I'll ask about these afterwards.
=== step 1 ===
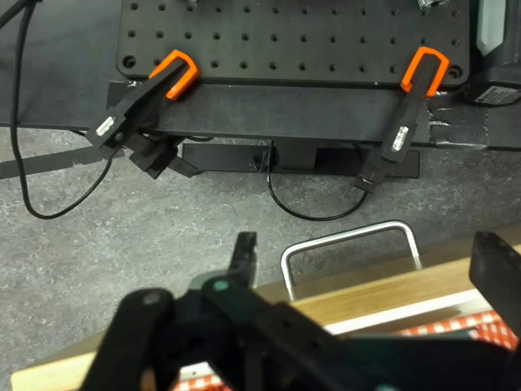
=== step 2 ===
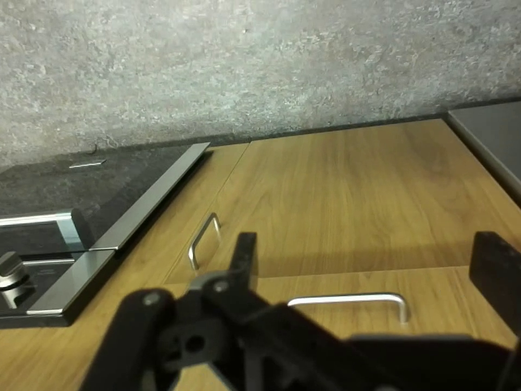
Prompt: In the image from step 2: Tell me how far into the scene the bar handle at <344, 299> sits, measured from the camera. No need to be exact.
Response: 361 mm.

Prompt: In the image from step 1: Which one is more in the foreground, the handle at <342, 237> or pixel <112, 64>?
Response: The handle at <342, 237>.

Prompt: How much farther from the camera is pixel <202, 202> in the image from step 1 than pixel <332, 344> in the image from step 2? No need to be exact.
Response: 1037 mm.

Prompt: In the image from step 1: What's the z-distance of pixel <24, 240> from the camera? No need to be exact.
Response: 1191 mm.

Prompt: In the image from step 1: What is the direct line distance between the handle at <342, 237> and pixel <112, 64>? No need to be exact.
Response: 257 mm.

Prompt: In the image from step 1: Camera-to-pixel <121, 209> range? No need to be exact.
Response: 1154 mm.

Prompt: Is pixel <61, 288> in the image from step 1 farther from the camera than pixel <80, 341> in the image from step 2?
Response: Yes.

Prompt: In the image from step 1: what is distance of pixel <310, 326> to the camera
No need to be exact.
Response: 90 mm.

